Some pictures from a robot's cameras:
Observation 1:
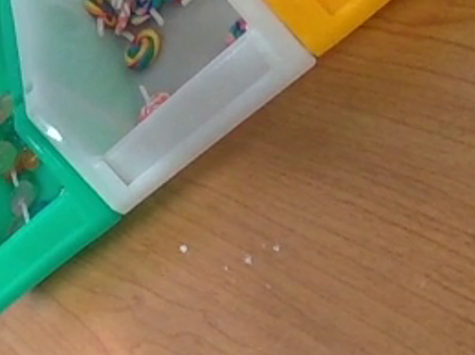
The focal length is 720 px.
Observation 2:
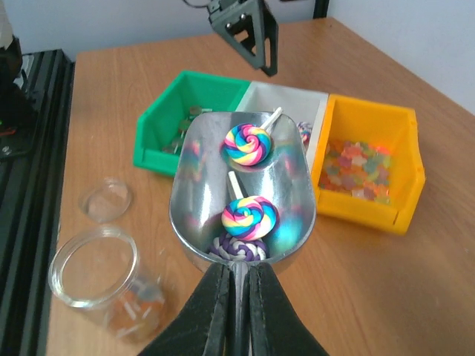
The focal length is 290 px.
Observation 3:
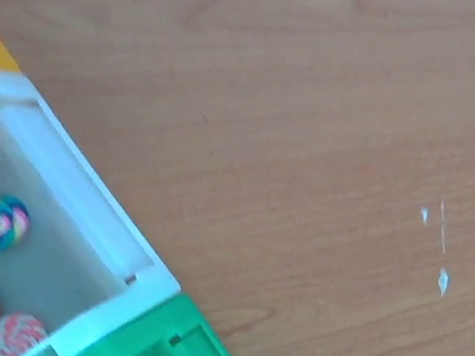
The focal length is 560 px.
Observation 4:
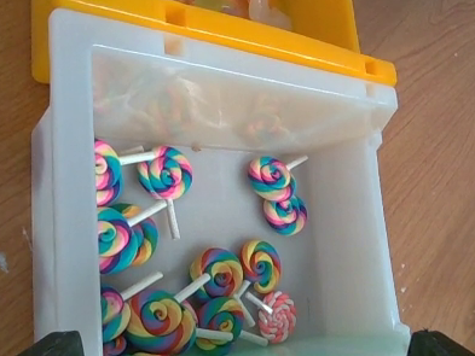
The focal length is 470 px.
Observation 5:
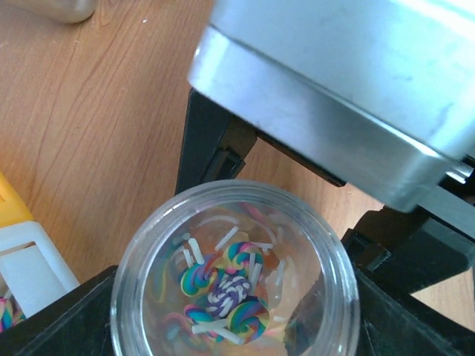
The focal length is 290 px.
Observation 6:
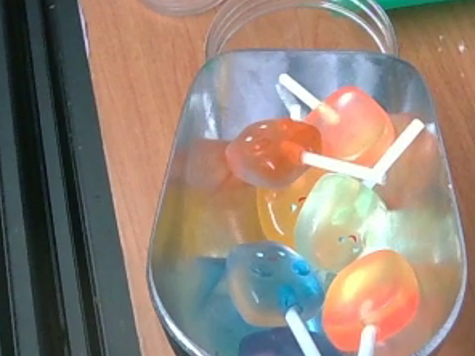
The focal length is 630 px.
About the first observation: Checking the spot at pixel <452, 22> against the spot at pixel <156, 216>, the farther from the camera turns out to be the spot at pixel <156, 216>.
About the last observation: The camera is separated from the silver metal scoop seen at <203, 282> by 11.9 centimetres.
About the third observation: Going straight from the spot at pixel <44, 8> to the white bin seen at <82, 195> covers 12.5 centimetres.
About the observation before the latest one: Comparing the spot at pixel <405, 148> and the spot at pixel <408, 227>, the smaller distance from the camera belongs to the spot at pixel <405, 148>.
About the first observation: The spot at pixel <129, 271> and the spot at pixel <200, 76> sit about 11.7 centimetres from each other.
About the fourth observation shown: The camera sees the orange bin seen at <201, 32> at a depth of 15.0 centimetres.
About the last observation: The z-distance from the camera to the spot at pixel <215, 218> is 13.4 centimetres.
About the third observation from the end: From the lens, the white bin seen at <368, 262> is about 23.5 centimetres away.
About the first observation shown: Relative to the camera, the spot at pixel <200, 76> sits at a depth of 31.9 centimetres.
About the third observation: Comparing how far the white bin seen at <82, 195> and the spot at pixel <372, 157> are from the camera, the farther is the spot at pixel <372, 157>.
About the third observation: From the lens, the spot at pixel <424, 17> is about 35.6 centimetres away.
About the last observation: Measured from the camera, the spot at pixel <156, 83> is 34.2 centimetres away.
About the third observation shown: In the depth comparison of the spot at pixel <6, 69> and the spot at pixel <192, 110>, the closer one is the spot at pixel <6, 69>.
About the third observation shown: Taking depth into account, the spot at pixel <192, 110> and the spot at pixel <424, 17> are 16.6 centimetres apart.
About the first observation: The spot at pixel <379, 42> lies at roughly 32.4 centimetres from the camera.
